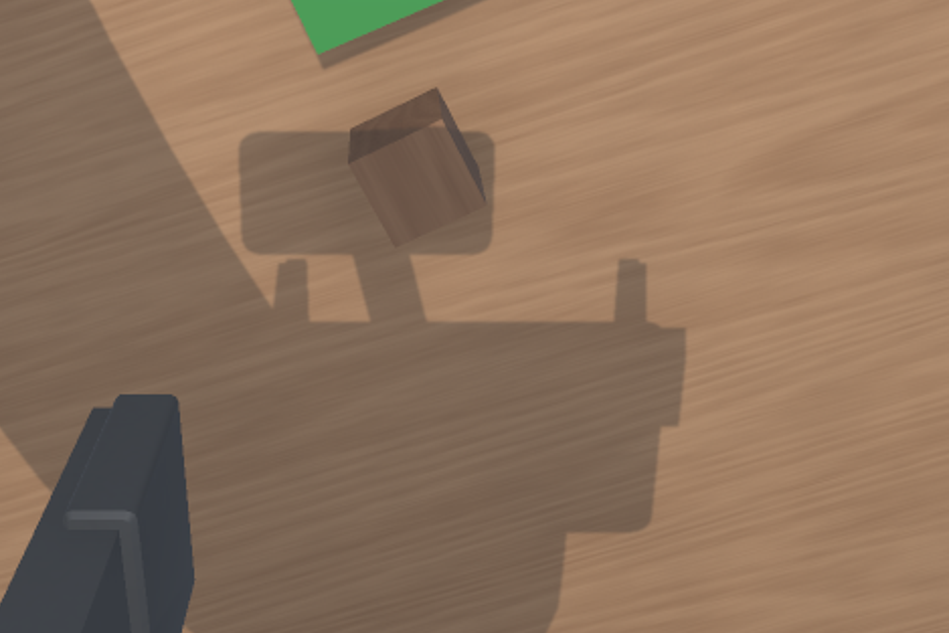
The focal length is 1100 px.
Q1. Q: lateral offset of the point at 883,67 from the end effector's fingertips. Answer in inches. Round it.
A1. right by 5 in

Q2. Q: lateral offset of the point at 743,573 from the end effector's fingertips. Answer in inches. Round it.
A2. right by 5 in

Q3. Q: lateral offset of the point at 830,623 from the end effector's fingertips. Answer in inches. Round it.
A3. right by 6 in

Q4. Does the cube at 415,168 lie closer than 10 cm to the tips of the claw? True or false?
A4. false

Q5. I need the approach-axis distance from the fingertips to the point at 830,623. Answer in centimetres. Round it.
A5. 27 cm

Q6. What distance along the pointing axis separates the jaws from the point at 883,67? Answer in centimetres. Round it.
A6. 27 cm

